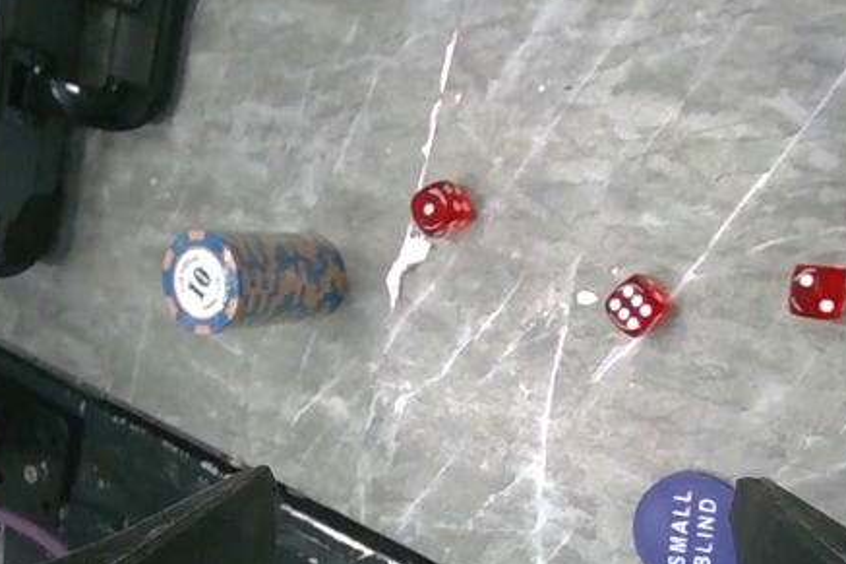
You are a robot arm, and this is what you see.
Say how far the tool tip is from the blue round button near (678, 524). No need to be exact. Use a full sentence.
Distance from the claw tips to the blue round button near (678, 524) is estimated at 0.19 m.

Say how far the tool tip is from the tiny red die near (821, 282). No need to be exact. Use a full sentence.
Distance from the claw tips to the tiny red die near (821, 282) is estimated at 0.17 m.

